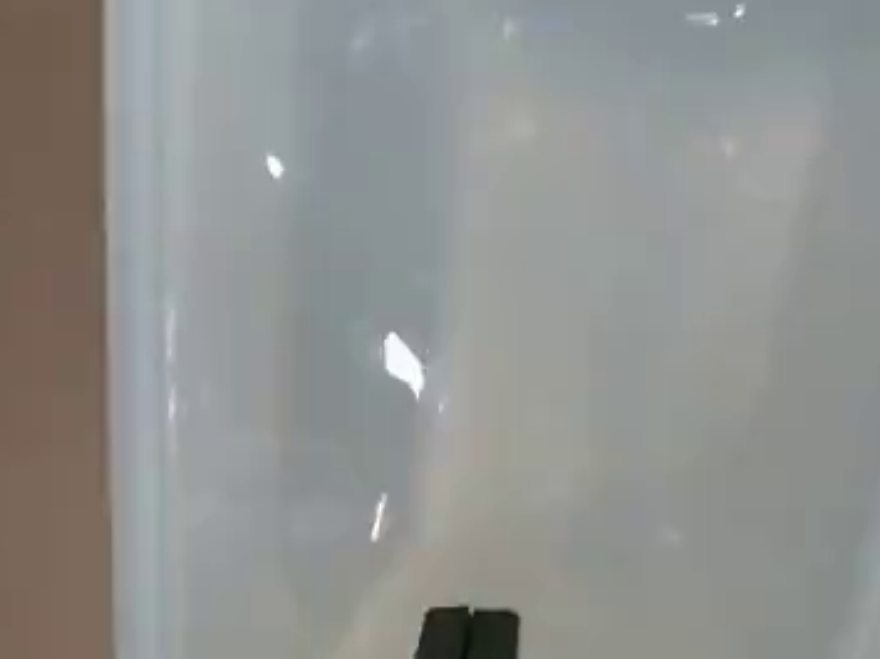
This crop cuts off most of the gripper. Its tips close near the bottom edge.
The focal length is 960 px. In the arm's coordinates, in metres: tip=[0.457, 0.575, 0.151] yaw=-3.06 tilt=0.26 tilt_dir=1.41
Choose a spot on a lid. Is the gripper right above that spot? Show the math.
Lid: pixel (613, 100)
Where the gripper would land: (530, 345)
Error right in the image ≈ 0.023 m
Error up in the image ≈ 0.068 m
Image right, in the arm's axes = (cos(yaw), sin(yaw)) = (cos(-3.06), sin(-3.06)) = (-0.997, -0.082)
Image up, in the arm's axes = (-sin(yaw), cos(yaw)) = (0.082, -0.997)
Move = error right × image right + error up × image up = 0.023 × (-0.997, -0.082) + 0.068 × (0.082, -0.997) = (-0.017, -0.070) m
New position = tip + move = (0.457, 0.575) + (-0.017, -0.070) = (0.440, 0.505) m
Distance to move = √((-0.017)² + (-0.070)²) = 0.072 m
Lined up (within 0.02 m)? 0.072 ≥ 0.02, so no
